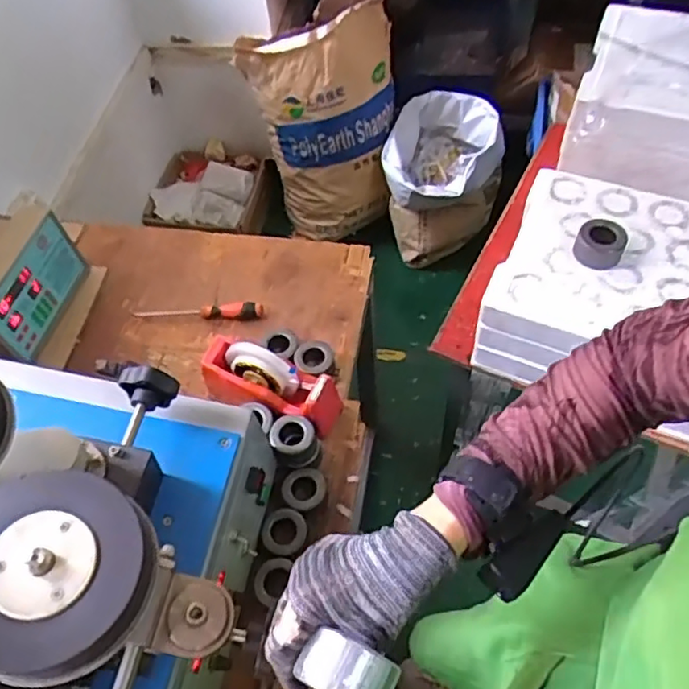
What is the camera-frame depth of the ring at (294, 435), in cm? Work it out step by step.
Edges: (268, 435), (315, 435)
True span across the view: about 6.6 cm
Span in the image = 315 - 268 = 47 px
Focal length: about 620 px
Distance from the camera = focal length * true span / span in the image = 620 * 6.6 / 47 = 87.1 cm
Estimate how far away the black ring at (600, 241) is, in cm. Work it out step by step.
Edges: (573, 243), (627, 243)
True span across the view: about 7.0 cm
Span in the image = 627 - 573 = 54 px
Distance from the camera = focal length * true span / span in the image = 620 * 7.0 / 54 = 80.4 cm
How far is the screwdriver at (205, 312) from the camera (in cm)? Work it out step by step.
Edges: (133, 312), (264, 312)
True span across the view: about 22.3 cm
Span in the image = 264 - 133 = 131 px
Distance from the camera = focal length * true span / span in the image = 620 * 22.3 / 131 = 105.5 cm
